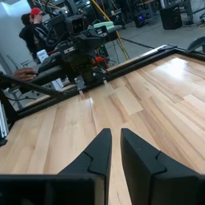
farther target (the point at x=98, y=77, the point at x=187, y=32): the point at x=187, y=32
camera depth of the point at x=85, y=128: 51.7 cm
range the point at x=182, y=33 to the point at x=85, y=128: 428.1 cm
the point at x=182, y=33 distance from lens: 405.4 cm
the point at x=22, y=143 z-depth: 58.6 cm
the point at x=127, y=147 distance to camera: 9.2 cm
